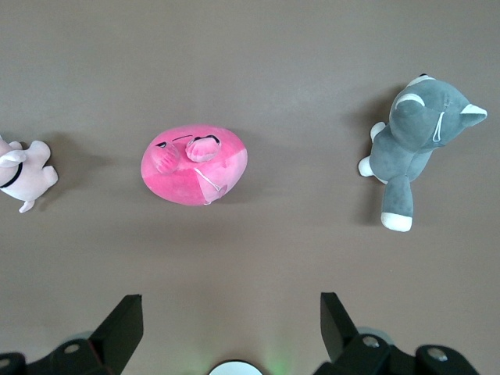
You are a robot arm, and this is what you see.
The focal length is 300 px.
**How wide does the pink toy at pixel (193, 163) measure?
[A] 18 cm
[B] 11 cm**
A

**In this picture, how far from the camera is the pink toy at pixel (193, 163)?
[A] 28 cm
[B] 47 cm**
B

